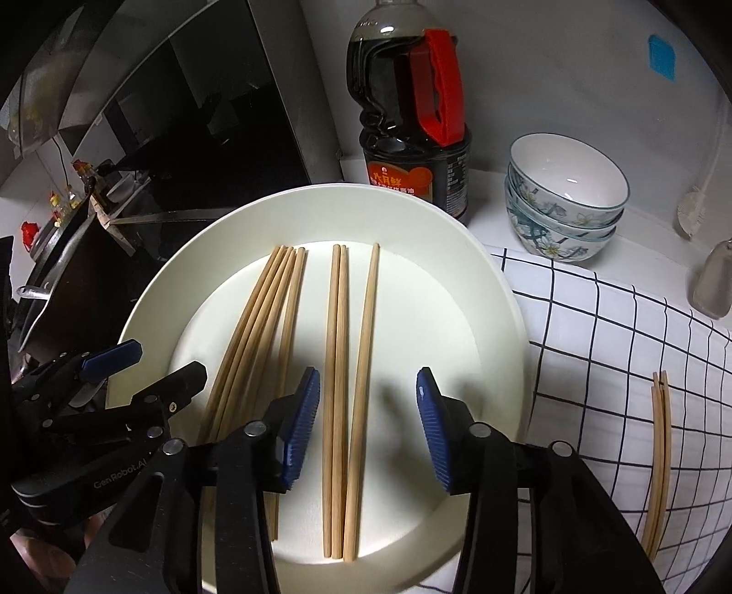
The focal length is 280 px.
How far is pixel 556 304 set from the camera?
0.640 ft

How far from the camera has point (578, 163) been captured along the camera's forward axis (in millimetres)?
180

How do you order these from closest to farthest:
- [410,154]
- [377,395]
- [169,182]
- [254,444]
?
[254,444] < [377,395] < [410,154] < [169,182]

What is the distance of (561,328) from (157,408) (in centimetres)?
27.0

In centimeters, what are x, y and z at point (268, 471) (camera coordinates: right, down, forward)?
(-2.8, 4.5, 6.6)

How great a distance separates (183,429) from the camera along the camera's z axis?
0.18 metres

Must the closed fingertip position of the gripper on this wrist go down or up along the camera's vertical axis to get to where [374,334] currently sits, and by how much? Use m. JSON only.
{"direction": "up", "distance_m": 0.020}

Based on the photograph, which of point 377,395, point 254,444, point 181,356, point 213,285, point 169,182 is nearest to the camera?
point 254,444

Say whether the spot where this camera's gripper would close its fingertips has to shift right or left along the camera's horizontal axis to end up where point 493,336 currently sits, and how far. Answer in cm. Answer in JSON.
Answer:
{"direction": "right", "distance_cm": 7.0}

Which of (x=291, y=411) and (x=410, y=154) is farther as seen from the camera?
(x=410, y=154)

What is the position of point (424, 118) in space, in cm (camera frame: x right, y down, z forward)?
(4.4, -14.9, 17.8)

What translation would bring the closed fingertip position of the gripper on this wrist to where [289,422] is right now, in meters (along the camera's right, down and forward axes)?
(-0.026, -0.001, -0.047)

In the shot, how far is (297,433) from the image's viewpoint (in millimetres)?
81

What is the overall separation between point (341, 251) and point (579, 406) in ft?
0.77

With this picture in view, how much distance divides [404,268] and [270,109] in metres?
0.21

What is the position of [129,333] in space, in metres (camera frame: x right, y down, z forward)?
(-0.202, 0.019, 0.175)

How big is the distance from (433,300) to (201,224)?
0.40 m

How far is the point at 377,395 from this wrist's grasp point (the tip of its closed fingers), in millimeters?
48

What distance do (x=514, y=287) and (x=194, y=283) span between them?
288 millimetres

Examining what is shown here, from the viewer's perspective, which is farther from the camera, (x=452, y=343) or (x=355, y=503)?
(x=452, y=343)

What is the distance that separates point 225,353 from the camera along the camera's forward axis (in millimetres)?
211

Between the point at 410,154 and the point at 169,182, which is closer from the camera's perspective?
the point at 410,154

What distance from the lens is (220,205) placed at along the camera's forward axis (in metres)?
0.37

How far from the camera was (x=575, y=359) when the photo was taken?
177mm

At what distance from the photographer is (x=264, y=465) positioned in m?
0.07

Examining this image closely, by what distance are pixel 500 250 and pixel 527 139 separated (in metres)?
0.11

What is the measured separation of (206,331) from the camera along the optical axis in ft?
0.74
